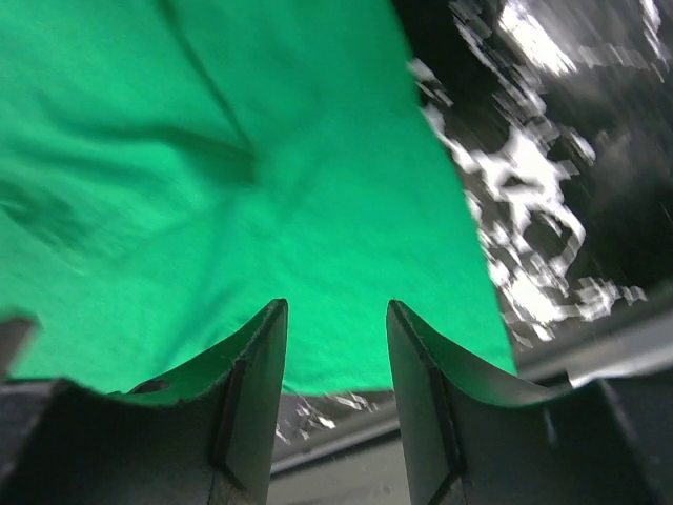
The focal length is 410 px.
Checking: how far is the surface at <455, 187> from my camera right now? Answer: 17.8 cm
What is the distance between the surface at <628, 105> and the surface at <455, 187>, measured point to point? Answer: 6.7 cm
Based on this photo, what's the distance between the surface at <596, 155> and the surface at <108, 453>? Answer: 17.9 cm
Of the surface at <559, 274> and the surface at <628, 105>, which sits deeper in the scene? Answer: the surface at <559, 274>
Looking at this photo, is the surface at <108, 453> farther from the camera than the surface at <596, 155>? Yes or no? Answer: no
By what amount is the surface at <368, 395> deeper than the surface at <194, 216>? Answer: 8.4 cm
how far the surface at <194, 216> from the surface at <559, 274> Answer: 18.4 cm
